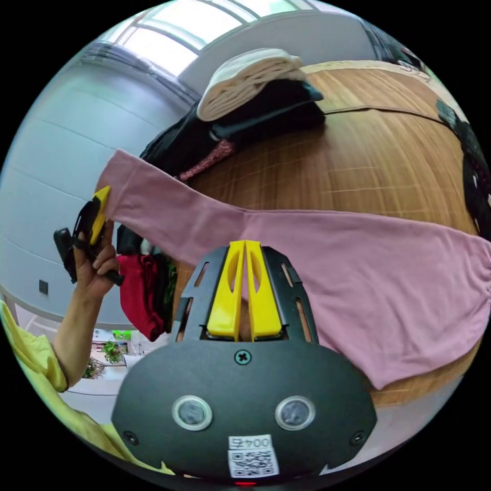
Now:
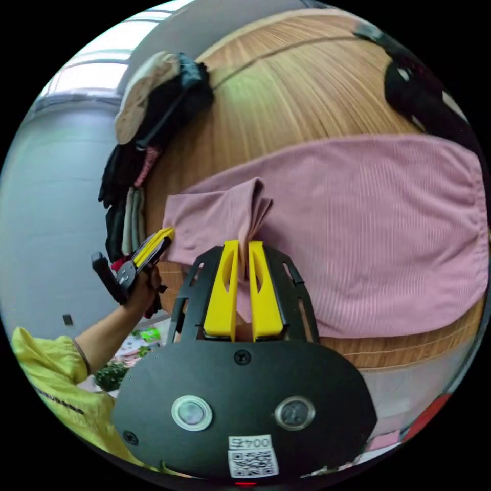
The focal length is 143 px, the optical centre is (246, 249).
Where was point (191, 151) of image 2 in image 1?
[295, 167]
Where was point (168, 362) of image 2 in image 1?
on the gripper
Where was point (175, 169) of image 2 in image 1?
[260, 177]
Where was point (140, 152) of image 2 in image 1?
[212, 141]
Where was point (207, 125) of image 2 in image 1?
[321, 149]
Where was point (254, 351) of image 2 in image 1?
on the gripper
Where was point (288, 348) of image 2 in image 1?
on the gripper
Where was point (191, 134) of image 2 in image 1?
[291, 148]
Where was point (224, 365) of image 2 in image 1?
on the gripper
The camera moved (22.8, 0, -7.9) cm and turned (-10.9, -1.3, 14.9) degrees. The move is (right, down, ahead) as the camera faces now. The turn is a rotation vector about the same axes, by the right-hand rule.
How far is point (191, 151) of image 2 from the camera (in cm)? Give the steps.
In image 1: (295, 167)
Lens distortion: too large to triangulate
Estimated depth ≈ 34.7 cm
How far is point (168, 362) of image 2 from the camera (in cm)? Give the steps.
In image 1: it moves with the camera, so can't triangulate
Estimated depth ≈ 4.0 cm
